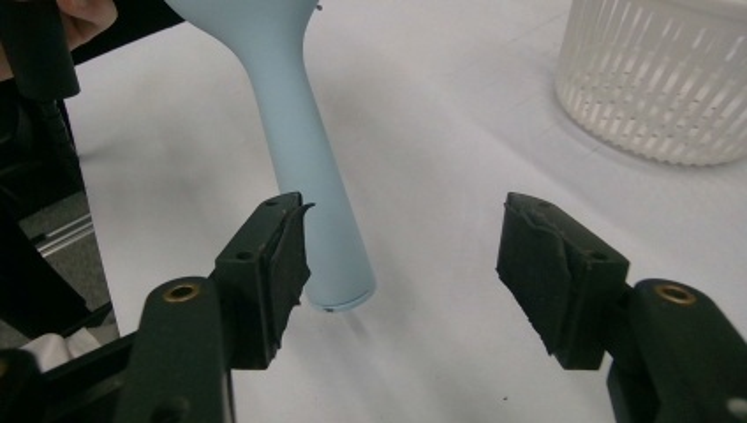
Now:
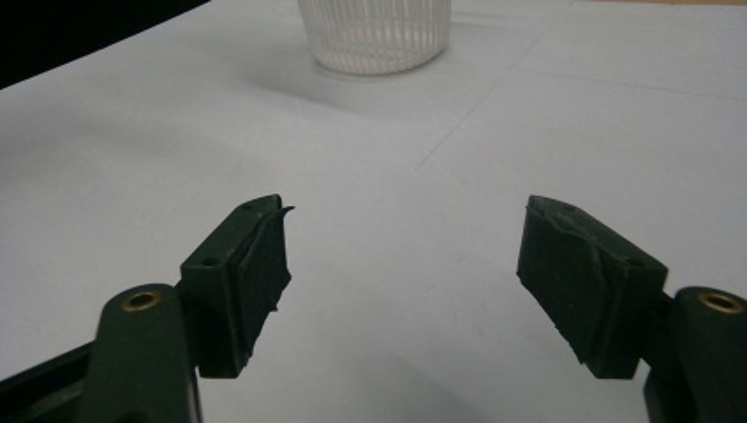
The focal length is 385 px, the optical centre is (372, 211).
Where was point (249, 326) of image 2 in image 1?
on the gripper
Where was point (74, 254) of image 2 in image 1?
hidden
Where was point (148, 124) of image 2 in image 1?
[338, 143]
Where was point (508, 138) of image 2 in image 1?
out of view
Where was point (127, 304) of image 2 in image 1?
on the gripper
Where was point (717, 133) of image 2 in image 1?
out of view
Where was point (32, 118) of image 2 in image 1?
[208, 88]
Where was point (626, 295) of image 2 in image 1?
on the gripper
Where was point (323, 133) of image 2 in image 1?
hidden
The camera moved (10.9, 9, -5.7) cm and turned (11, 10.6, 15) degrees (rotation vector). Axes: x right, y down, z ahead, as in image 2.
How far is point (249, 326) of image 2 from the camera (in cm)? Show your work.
Match in image 1: it moves with the camera, so can't triangulate
Depth by eye ~ 7.5 cm
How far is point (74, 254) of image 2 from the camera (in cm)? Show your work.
Match in image 1: hidden, so can't triangulate
Depth by eye ~ 21.4 cm
